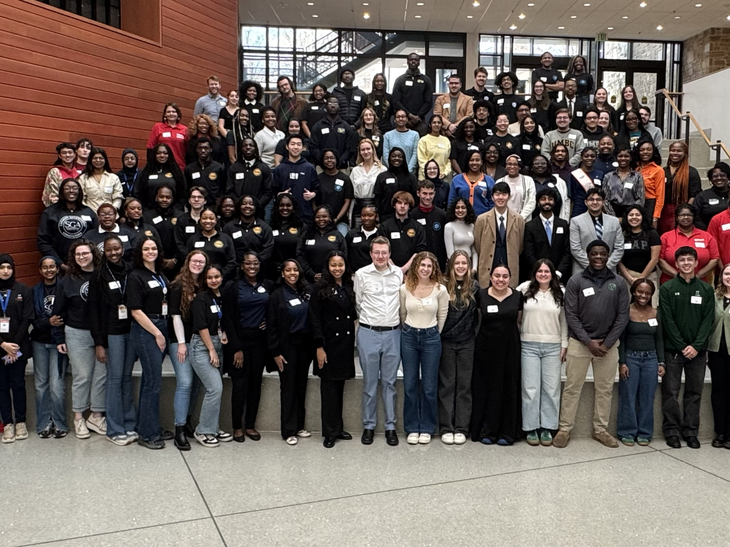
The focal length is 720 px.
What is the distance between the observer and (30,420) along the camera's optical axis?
6.45m

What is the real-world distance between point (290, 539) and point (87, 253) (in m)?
3.16

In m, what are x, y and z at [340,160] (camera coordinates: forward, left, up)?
(8.76, 0.30, 1.39)

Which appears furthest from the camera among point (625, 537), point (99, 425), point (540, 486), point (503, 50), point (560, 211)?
point (503, 50)

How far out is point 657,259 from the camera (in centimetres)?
687

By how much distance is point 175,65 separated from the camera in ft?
32.6

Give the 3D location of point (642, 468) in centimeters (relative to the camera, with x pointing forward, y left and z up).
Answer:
(550, -215, -151)

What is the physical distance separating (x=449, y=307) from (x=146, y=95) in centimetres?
551

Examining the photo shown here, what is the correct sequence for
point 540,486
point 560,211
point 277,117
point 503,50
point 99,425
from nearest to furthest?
1. point 540,486
2. point 99,425
3. point 560,211
4. point 277,117
5. point 503,50

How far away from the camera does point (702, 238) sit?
268 inches

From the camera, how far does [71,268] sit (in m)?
6.09

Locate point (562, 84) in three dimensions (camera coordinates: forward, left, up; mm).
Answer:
(10207, -2836, 2706)

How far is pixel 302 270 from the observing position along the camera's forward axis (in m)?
6.74

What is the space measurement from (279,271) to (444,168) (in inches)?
101

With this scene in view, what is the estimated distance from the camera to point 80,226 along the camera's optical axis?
7110 mm

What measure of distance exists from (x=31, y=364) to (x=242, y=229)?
2.39 m

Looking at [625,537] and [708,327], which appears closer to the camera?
[625,537]

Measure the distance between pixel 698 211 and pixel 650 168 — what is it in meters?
0.70

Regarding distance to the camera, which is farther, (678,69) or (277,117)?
(678,69)

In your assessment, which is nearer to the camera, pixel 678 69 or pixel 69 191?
pixel 69 191

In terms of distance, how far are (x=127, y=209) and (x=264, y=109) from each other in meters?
2.91

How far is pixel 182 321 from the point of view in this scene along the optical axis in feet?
19.3

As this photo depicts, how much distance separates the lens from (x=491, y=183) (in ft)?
24.6
